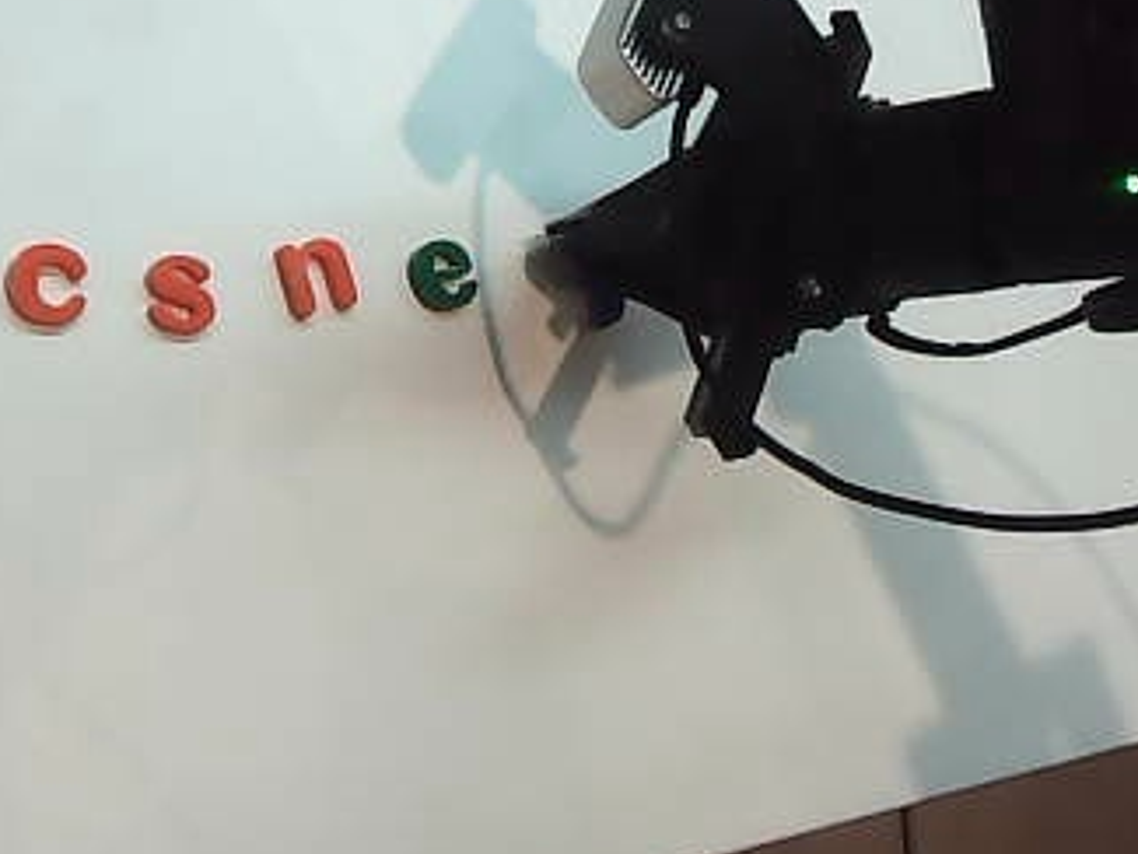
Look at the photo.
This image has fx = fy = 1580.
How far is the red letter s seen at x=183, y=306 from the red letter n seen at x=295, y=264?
4.0cm
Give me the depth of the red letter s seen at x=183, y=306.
47.5cm
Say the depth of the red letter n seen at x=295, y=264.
49.5cm
